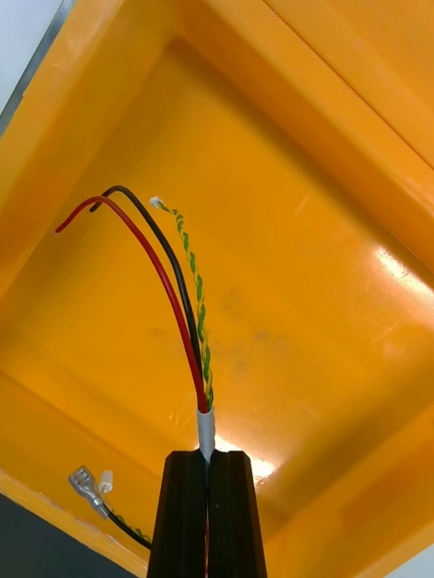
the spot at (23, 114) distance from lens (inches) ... 6.2
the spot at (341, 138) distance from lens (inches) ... 6.5
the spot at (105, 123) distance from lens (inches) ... 8.2
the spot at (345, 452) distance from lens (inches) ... 11.3
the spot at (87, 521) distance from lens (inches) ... 9.4
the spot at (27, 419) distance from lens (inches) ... 10.4
